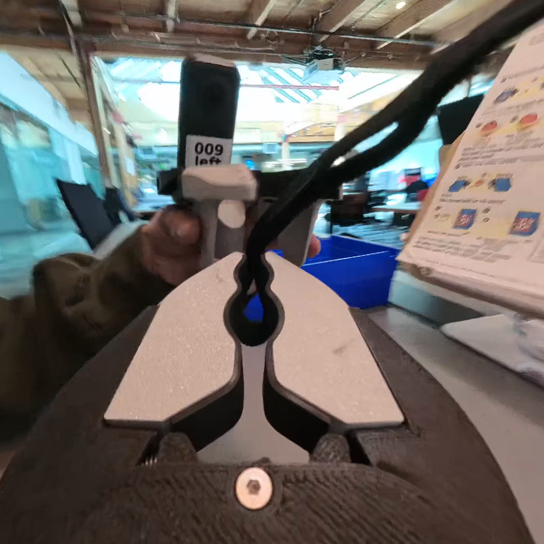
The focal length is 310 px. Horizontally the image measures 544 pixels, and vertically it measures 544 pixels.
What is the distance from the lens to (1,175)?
4404 millimetres

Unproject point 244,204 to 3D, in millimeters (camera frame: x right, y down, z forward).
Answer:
(-18, -43, 195)

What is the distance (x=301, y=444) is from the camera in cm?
7.4

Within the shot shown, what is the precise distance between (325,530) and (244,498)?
0.01 metres

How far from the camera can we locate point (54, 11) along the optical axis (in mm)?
3853

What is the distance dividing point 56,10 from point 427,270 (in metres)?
5.70

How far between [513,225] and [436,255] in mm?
82

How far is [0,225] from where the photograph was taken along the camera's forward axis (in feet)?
14.86

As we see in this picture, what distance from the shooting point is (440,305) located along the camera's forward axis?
561 millimetres

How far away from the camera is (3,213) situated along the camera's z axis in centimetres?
451.0

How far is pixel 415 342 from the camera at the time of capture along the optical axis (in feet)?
1.44

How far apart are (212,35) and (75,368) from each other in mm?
5834

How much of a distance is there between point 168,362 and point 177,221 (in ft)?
0.44

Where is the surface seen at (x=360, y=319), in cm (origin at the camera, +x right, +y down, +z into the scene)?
(2.6, 1.4, 9.2)

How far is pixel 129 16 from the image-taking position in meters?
4.11

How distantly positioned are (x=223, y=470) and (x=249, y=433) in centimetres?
26.1

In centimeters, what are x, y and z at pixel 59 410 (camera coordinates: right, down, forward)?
(-4.6, 3.0, 6.3)

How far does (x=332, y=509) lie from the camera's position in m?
0.05
